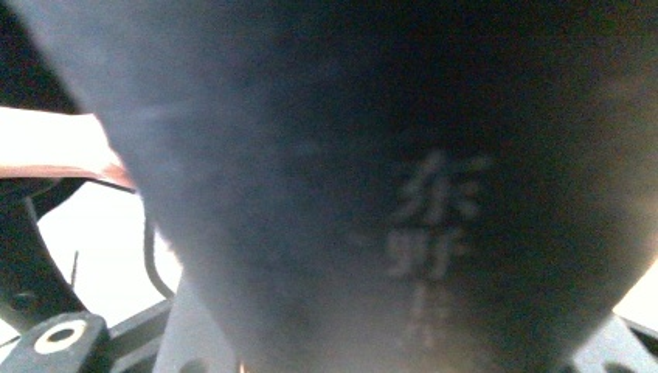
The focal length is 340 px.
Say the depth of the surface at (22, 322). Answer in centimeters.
34.2
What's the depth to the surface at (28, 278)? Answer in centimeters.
33.9
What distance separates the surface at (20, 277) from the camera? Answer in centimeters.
33.3
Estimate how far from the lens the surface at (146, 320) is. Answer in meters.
0.062
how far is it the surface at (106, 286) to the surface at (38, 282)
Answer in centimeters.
117.2
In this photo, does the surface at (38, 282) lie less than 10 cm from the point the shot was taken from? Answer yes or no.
no
